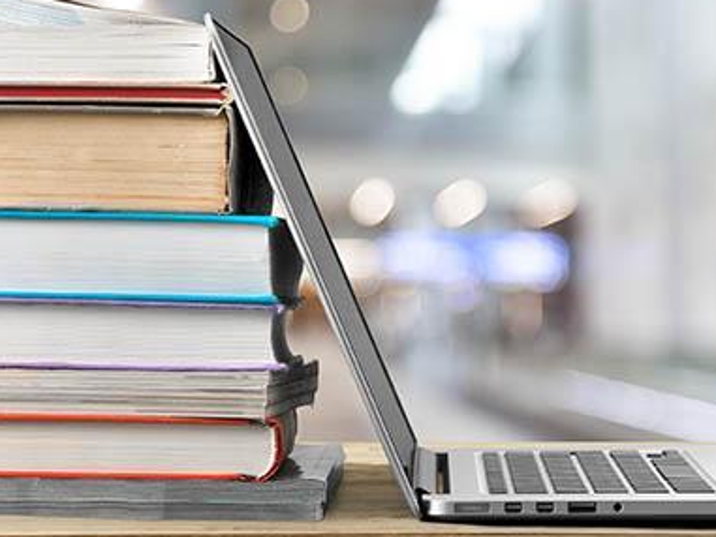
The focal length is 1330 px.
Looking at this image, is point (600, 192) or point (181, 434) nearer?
point (181, 434)

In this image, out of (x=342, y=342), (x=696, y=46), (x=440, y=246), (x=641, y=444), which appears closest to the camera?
(x=342, y=342)

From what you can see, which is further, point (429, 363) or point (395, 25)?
point (429, 363)

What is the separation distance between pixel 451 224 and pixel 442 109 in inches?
50.8

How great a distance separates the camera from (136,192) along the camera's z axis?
818 millimetres

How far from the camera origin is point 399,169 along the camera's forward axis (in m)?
12.4

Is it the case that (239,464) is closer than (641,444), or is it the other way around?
(239,464)

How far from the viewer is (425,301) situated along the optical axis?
14194 mm

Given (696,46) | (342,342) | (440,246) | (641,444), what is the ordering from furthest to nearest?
(440,246) > (696,46) > (641,444) > (342,342)

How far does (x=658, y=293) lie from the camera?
11522 millimetres

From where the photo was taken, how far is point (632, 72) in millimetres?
11922

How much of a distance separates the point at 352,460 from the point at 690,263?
33.8 ft

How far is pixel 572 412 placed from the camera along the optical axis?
31.6 feet

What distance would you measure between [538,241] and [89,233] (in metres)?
12.2

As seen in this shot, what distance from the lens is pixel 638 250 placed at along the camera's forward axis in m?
11.8

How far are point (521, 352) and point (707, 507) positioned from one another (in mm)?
12406

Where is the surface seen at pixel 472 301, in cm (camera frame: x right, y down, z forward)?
(120, 34, 1387)

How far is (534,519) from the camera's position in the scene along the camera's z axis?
2.50ft

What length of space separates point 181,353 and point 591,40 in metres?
11.9

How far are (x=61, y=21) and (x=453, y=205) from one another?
11.8 m

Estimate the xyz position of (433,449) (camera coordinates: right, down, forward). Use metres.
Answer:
(0.06, 0.14, 1.00)

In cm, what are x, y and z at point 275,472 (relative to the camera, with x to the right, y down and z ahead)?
(-5, 12, 81)

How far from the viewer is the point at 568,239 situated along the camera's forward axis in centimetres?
1266
